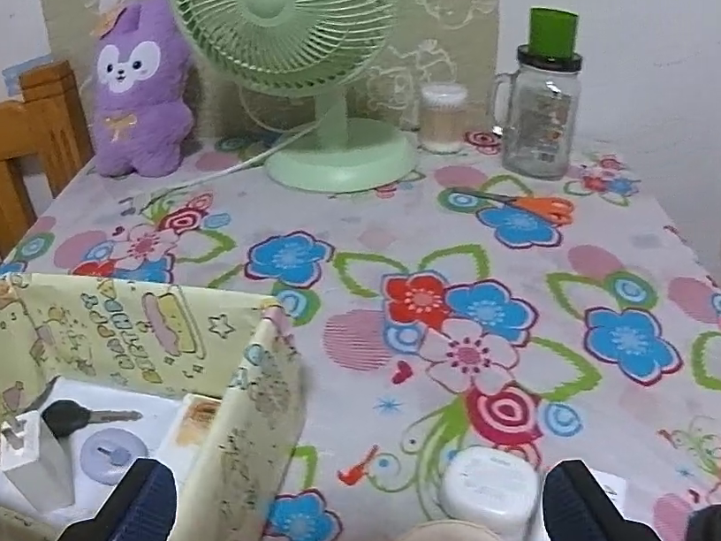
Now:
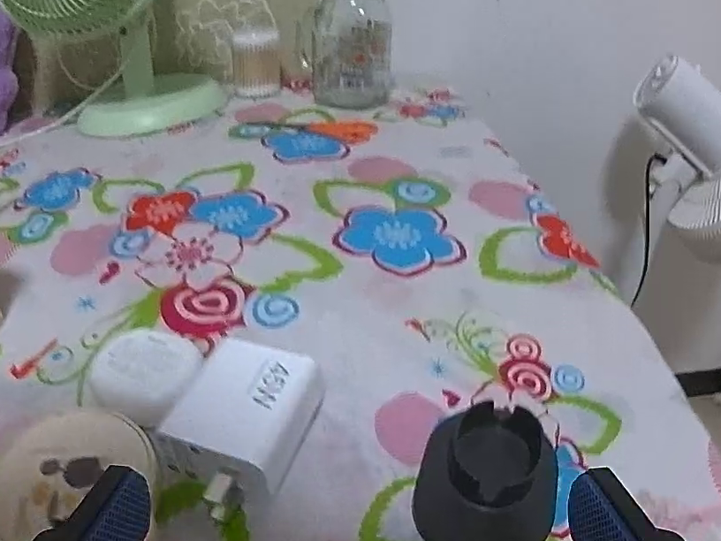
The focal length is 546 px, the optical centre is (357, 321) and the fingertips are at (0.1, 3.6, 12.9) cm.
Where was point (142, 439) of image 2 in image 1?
out of view
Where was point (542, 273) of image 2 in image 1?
out of view
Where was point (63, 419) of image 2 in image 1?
[427, 531]
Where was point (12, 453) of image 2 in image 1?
out of view
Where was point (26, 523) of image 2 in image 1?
out of view
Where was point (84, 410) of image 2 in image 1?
[441, 522]
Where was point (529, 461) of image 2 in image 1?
out of view
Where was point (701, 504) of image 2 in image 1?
out of view
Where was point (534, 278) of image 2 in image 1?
out of view
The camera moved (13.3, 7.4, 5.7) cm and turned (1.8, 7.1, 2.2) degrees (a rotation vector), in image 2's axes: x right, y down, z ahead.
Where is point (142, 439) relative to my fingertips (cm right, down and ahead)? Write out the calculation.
In image 1: out of view, so can't triangulate
Estimated depth ≈ 20.2 cm
Right of the camera ≈ -8.6 cm
Down from the camera ≈ 4.7 cm
Offset = (right, down, depth) − fingertips = (-8.6, 4.7, 20.2) − (0.1, 3.6, 12.9) = (-8.7, 1.1, 7.3) cm
Is that point where the fingertips would close? no
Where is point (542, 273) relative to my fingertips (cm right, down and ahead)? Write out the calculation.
In image 1: out of view, so can't triangulate
Estimated depth ≈ 31.0 cm
Right of the camera ≈ 10.9 cm
Down from the camera ≈ -2.9 cm
Offset = (right, down, depth) − fingertips = (10.9, -2.9, 31.0) − (0.1, 3.6, 12.9) = (10.8, -6.5, 18.1) cm
Is that point where the fingertips would close? no
